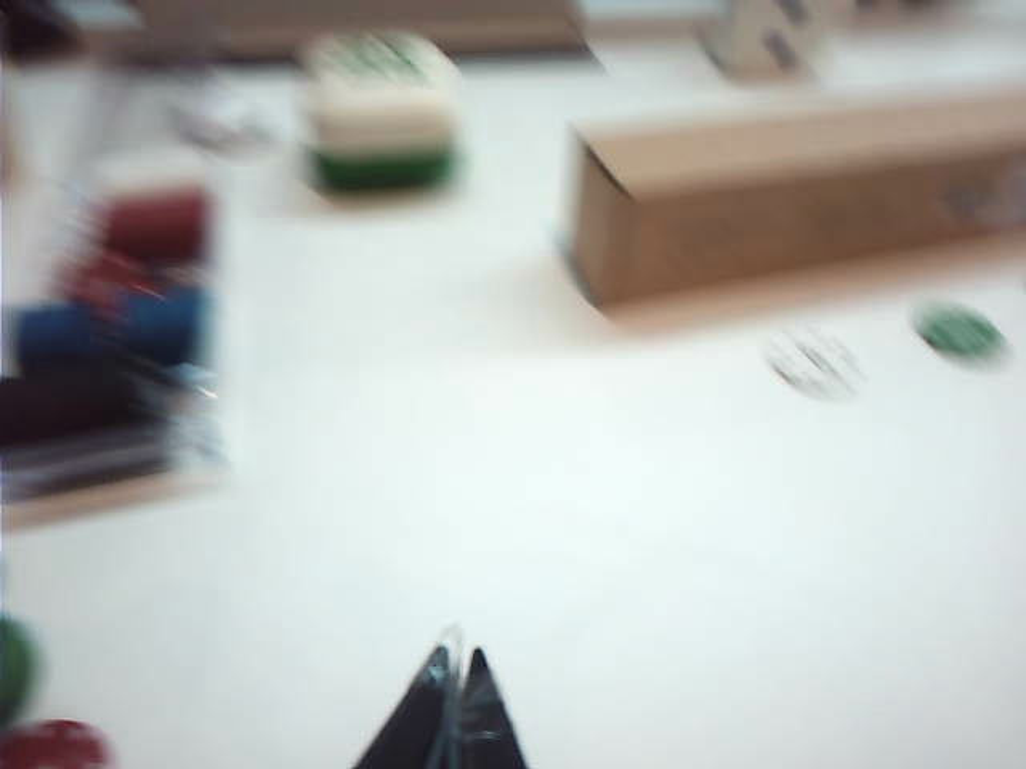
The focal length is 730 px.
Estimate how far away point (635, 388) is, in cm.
31.7
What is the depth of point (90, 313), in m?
0.287
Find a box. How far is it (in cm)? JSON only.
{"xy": [699, 201], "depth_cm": 32.6}
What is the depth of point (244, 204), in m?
0.419
